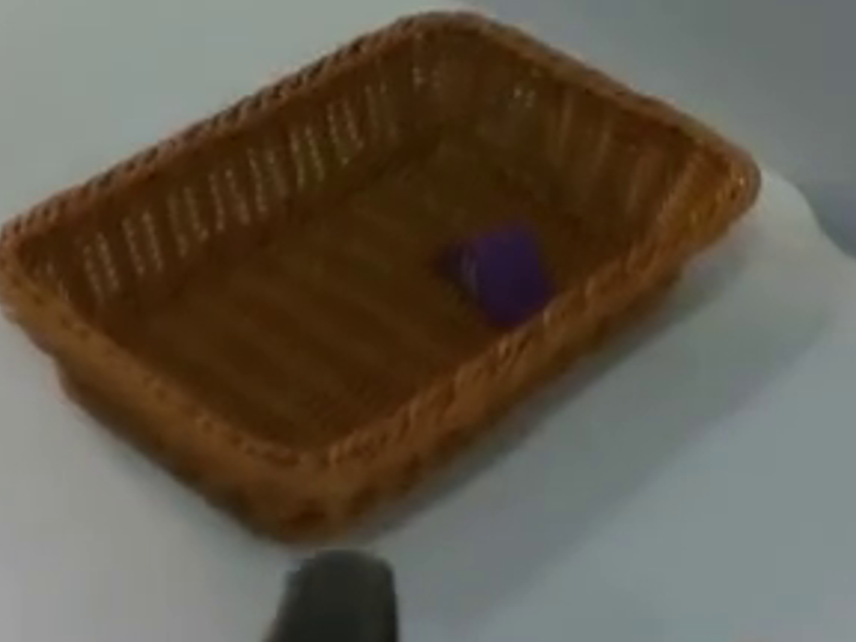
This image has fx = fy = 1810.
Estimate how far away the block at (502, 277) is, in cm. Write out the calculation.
Actual size ≈ 3.5 cm
Edges: (465, 290), (541, 265)
Apparent size = √((541 - 465)² + (290 - 265)²) = 80 px
Distance = focal length · actual size / apparent size = 1810 · 3.5 / 80 = 79.2 cm
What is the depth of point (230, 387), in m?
0.731
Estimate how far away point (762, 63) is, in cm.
88.3
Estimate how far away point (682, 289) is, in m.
0.808
